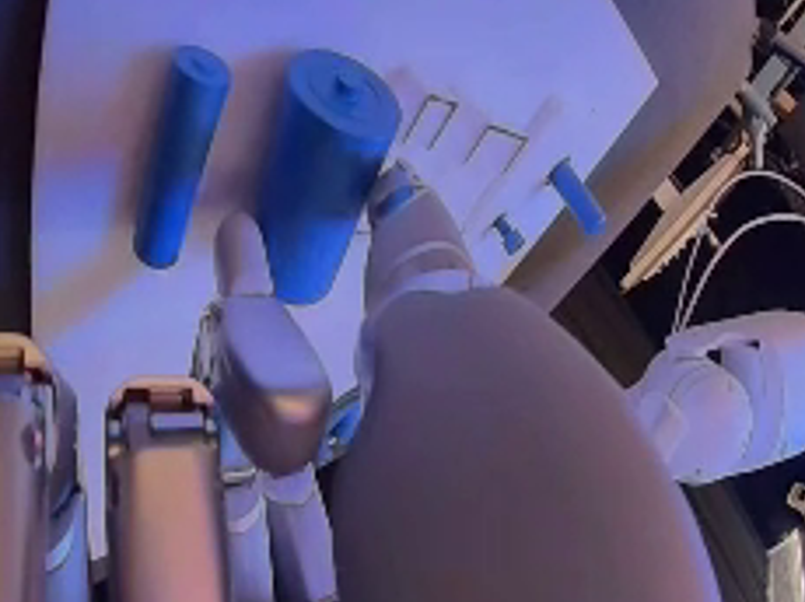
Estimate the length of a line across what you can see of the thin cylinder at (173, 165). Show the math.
Real size ~ 5.0 cm
Edge pixels: (144, 265), (207, 54)
Apparent size = sqrt((207 - 144)**2 + (265 - 54)**2) = 220 px
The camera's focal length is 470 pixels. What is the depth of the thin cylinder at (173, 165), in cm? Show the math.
Depth = focal length * real size / apparent size = 470 * 5.0 / 220 = 10.7 cm
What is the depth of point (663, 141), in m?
0.447
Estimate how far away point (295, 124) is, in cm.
11.3
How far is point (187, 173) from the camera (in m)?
0.109
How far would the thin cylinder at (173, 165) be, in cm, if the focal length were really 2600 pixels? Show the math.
Depth = focal length * real size / apparent size = 2600 * 5.0 / 220 = 59.1 cm
